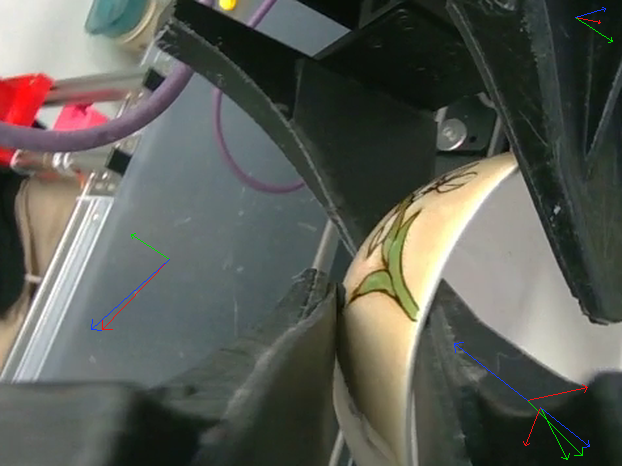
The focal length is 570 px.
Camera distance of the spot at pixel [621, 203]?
12.3cm.

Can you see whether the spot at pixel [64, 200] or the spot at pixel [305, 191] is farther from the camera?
The spot at pixel [64, 200].

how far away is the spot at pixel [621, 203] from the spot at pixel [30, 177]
102.3cm.

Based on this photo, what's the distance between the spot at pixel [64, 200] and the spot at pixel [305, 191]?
52.6cm.

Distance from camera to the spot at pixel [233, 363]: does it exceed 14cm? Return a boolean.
False

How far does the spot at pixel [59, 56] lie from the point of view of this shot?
223.0cm.

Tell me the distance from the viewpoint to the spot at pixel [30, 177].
99.6cm.

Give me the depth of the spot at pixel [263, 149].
61.3cm.

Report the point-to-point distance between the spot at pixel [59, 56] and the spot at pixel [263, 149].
192.8cm.

